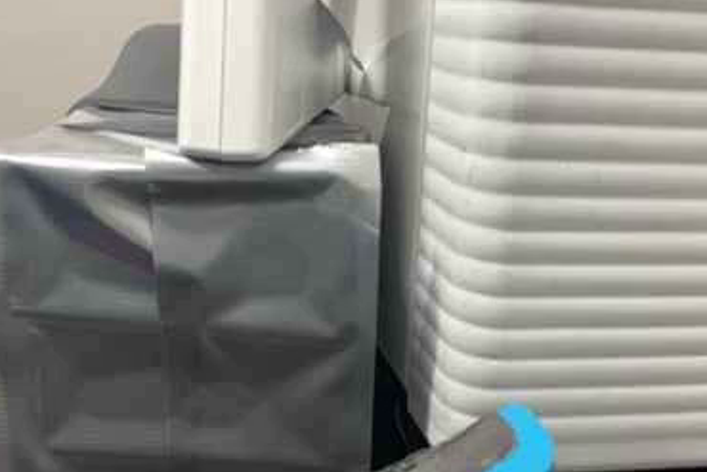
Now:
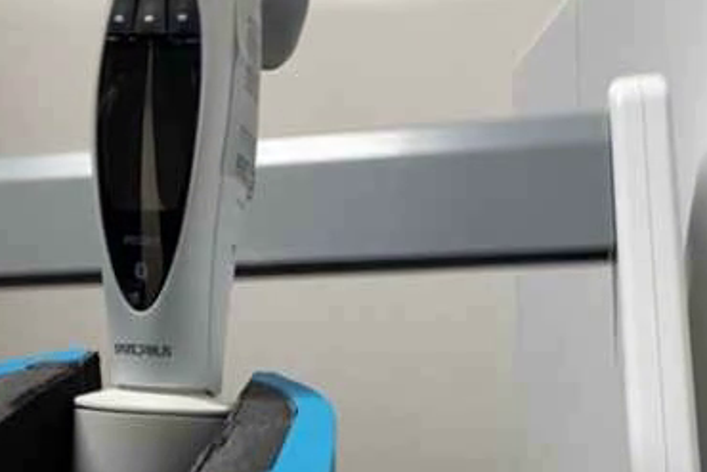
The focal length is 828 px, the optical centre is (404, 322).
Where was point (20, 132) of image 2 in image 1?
out of view
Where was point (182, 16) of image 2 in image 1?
out of view
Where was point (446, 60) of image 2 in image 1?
out of view
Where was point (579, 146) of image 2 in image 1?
out of view
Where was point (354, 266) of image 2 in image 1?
out of view
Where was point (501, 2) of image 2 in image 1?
out of view
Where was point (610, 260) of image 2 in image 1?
out of view
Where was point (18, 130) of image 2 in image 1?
out of view
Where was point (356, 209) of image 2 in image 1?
out of view
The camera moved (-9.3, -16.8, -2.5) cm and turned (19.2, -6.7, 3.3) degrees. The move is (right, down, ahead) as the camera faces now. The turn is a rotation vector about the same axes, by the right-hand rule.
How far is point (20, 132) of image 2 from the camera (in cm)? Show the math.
Same point in image 1: out of view, so can't triangulate
Depth by eye ≈ 102.3 cm
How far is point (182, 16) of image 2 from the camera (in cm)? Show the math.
Same point in image 1: out of view, so can't triangulate
Depth by eye ≈ 12.5 cm
